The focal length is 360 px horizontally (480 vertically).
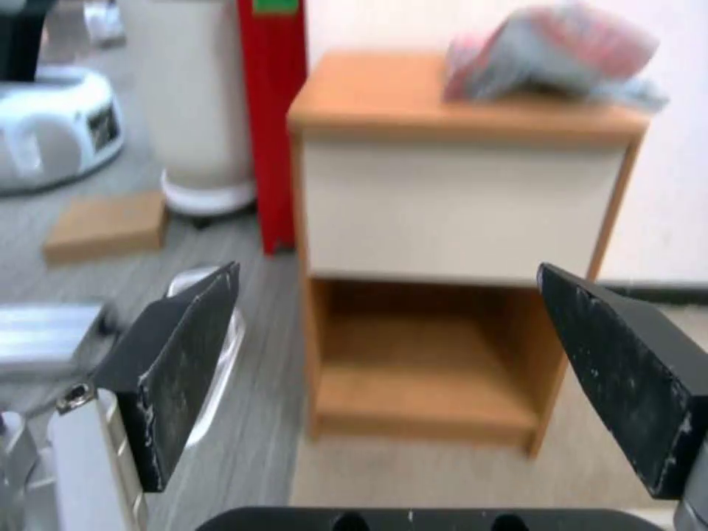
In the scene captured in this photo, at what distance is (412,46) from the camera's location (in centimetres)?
66.8

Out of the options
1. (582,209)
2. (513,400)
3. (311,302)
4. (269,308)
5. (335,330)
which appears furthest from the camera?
(269,308)

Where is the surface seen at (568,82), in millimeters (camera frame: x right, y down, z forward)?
(247, -159, 413)

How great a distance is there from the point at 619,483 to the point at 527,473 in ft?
0.499

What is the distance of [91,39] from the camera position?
3526 millimetres

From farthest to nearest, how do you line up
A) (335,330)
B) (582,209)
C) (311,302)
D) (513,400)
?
1. (335,330)
2. (513,400)
3. (311,302)
4. (582,209)

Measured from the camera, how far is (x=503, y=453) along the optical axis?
62.1 centimetres

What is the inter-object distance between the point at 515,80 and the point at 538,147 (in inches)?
2.95

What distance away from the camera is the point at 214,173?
1.038 m

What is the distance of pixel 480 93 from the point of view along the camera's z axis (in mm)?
427

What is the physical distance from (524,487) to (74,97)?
1.654 metres

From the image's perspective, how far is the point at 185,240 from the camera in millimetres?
1072

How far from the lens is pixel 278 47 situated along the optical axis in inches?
31.66

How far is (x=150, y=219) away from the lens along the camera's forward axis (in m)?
1.053

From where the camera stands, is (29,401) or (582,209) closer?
(582,209)

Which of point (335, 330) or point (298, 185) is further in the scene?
point (335, 330)

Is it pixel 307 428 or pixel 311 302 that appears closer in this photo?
pixel 311 302

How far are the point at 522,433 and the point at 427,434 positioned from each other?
15.8 centimetres

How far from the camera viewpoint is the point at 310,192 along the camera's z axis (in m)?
0.435

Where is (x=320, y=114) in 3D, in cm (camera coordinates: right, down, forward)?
(-3.7, -12.2, 38.6)

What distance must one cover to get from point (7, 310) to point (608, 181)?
1141mm

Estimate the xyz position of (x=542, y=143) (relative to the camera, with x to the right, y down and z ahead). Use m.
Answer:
(0.203, -0.100, 0.388)

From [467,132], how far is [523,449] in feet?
1.514
